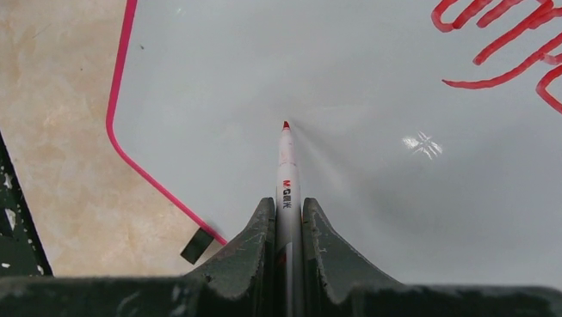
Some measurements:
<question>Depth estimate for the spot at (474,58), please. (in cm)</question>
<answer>14.1</answer>
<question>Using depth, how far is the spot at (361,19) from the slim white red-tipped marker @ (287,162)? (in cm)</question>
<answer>6.9</answer>
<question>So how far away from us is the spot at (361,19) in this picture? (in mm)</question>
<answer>155</answer>
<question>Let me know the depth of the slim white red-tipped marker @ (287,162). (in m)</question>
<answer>0.158</answer>
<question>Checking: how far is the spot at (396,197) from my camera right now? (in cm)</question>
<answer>18.6</answer>
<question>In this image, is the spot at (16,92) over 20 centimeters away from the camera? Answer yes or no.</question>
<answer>yes</answer>
